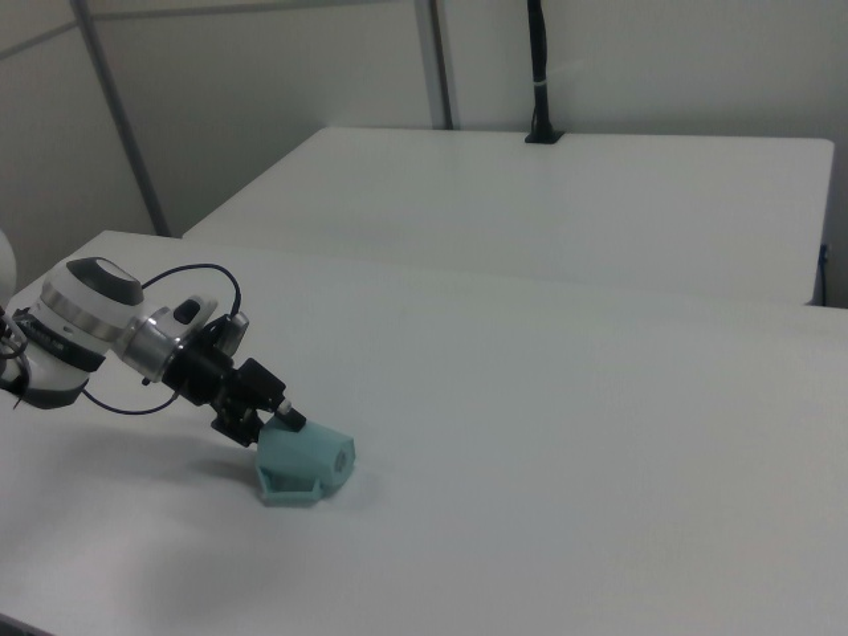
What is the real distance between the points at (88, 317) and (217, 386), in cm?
18.4
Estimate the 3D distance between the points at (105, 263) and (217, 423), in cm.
25.4
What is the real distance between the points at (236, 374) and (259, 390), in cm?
3.3
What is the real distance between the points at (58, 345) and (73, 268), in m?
0.09
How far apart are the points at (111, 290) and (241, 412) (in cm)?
22.5
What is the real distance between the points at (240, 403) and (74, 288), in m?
0.24
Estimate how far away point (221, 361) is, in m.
1.01
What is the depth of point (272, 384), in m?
0.99
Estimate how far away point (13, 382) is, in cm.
84.8
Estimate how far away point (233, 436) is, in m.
1.06
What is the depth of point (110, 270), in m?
0.94
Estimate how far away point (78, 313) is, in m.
0.89
